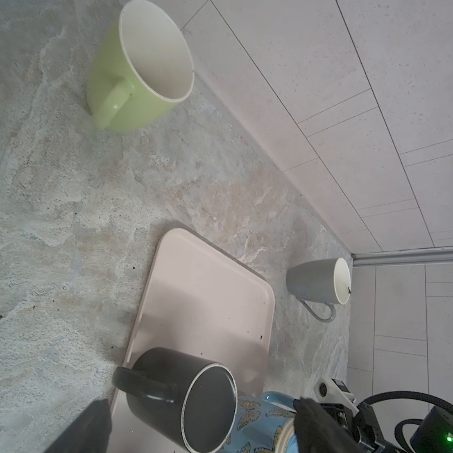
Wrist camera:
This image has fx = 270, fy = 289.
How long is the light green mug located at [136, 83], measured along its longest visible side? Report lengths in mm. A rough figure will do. 124
